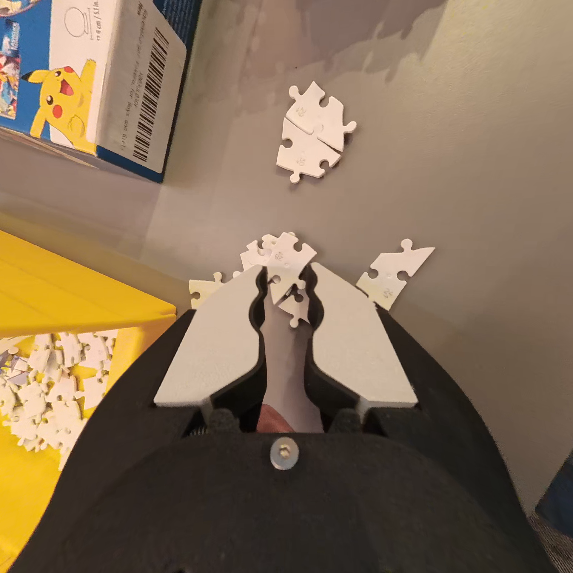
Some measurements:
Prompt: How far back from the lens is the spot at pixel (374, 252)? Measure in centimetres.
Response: 13.8cm

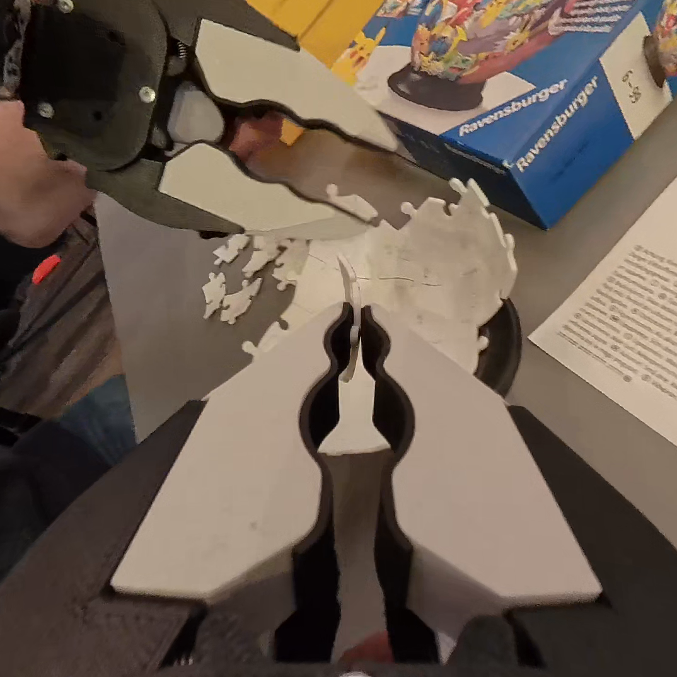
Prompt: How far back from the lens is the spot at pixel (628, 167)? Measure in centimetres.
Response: 22.0cm

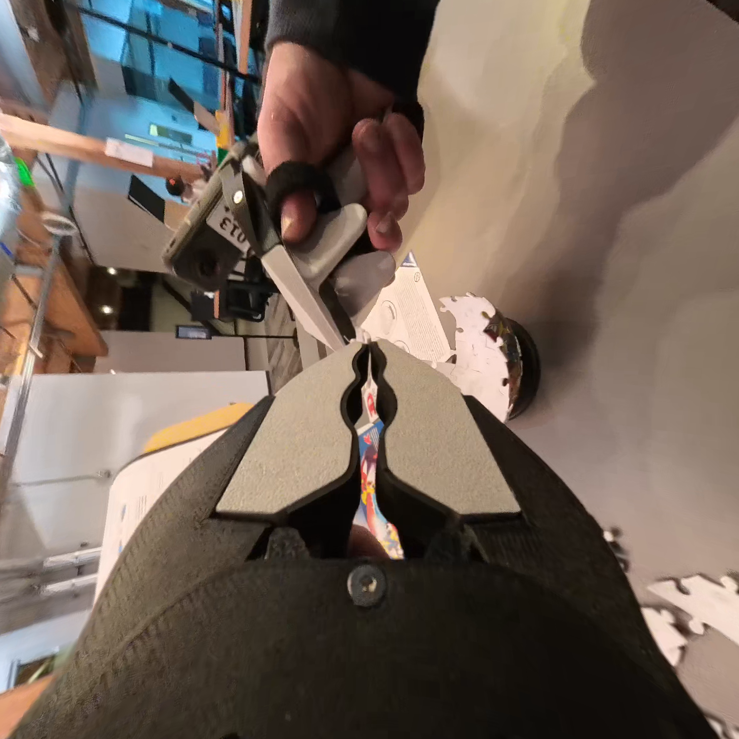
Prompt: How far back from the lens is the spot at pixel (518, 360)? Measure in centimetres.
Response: 20.4cm

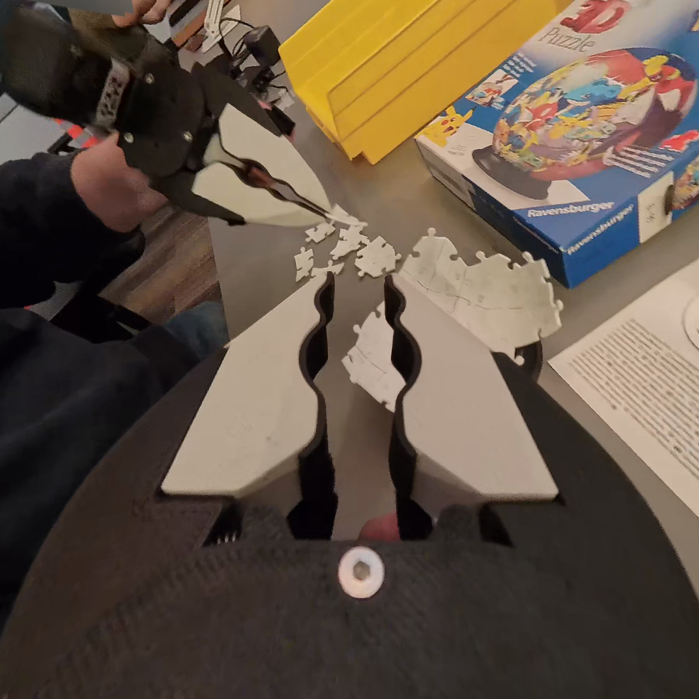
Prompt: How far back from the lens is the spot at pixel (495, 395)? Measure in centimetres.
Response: 8.2cm

